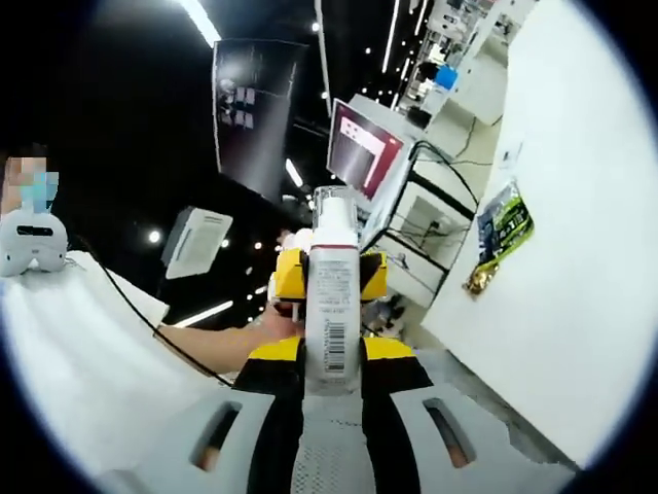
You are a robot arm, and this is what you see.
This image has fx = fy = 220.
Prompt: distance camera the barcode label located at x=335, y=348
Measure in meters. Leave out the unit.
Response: 0.097

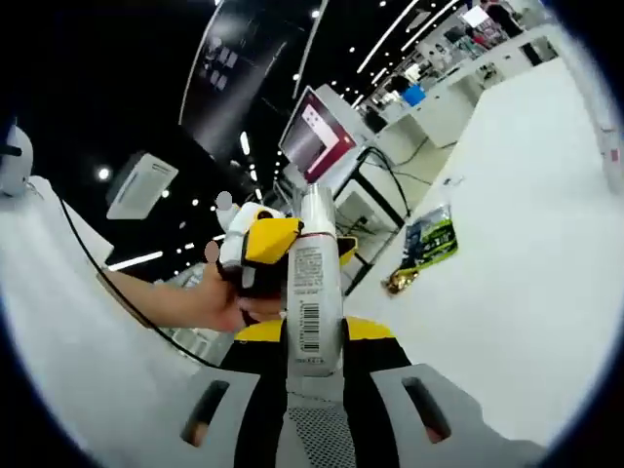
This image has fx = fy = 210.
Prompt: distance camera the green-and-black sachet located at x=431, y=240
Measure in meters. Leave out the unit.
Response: 0.320

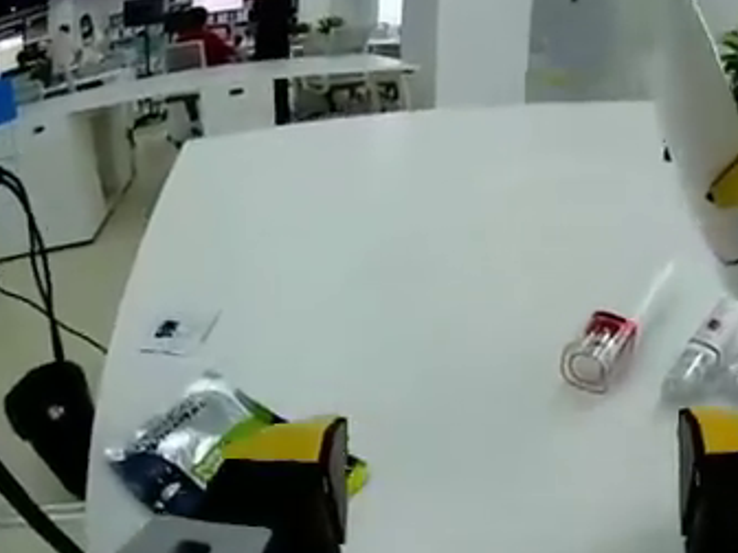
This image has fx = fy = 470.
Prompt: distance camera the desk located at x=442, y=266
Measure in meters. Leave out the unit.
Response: 0.464

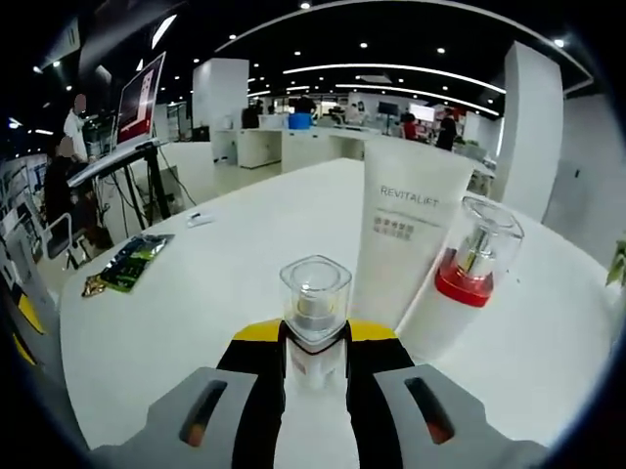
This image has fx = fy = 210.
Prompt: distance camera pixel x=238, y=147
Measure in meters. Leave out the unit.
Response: 3.318

